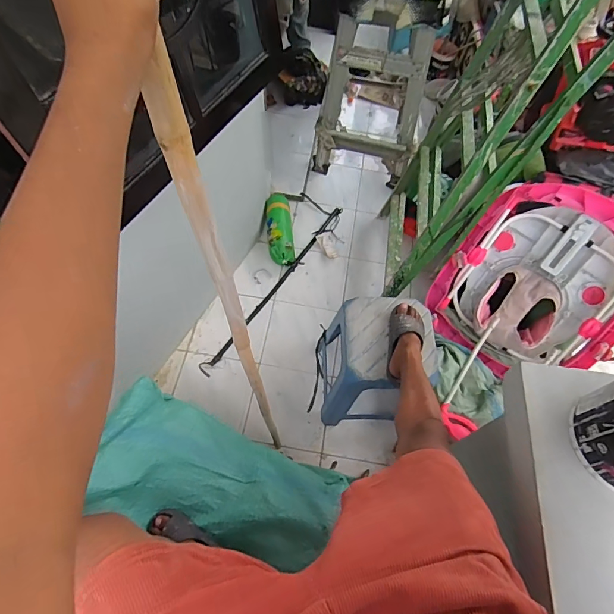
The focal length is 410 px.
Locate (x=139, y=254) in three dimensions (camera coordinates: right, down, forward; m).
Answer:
(-0.639, -0.201, 1.569)

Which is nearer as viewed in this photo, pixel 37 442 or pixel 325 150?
pixel 37 442

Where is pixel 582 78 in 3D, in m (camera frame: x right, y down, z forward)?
(0.613, -0.508, 0.892)

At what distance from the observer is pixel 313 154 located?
85.00 inches

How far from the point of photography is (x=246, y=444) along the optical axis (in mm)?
1169

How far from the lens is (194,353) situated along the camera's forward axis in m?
1.653

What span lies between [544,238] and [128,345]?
60.67 inches

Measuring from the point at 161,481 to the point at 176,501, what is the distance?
0.063 metres

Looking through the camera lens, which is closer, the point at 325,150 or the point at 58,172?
the point at 58,172

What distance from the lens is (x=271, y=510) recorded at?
41.31 inches

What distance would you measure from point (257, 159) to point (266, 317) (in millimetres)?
691

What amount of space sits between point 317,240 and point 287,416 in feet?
2.758

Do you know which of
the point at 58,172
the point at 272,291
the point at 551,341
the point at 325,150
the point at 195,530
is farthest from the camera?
the point at 325,150

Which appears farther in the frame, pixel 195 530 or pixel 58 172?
pixel 195 530

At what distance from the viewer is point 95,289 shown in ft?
0.678

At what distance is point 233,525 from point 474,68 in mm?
1516

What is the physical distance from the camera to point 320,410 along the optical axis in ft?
5.145

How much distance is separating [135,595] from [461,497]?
444 millimetres

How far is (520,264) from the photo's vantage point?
1.405 metres

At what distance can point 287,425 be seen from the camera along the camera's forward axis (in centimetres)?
153.4

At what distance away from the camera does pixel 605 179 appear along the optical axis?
58.23 inches

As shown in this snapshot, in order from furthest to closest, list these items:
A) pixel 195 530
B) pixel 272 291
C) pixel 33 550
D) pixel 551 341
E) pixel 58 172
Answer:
1. pixel 272 291
2. pixel 551 341
3. pixel 195 530
4. pixel 58 172
5. pixel 33 550

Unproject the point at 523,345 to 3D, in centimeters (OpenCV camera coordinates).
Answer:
(73.1, 13.1, 136.1)
